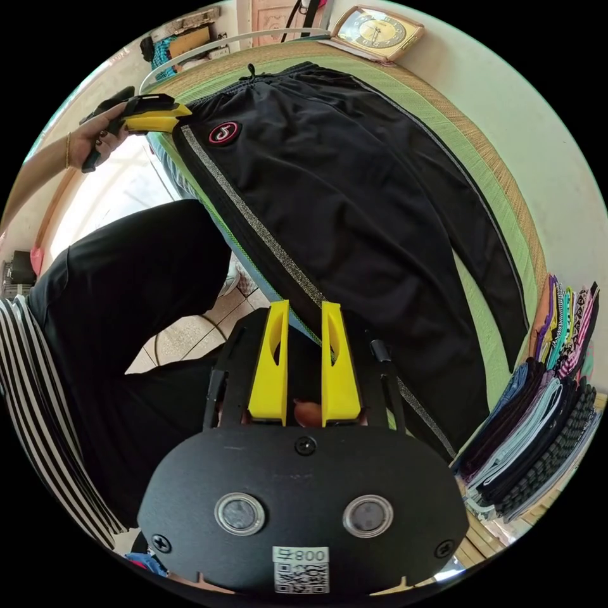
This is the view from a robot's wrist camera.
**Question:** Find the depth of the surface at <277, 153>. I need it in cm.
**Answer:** About 15.0 cm

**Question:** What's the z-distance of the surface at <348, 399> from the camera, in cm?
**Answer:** About 6.3 cm

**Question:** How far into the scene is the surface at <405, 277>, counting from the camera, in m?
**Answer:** About 0.170 m

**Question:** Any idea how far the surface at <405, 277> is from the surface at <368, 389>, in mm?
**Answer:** About 147 mm

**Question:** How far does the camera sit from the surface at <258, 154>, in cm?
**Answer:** About 14.4 cm

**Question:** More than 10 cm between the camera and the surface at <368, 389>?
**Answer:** No

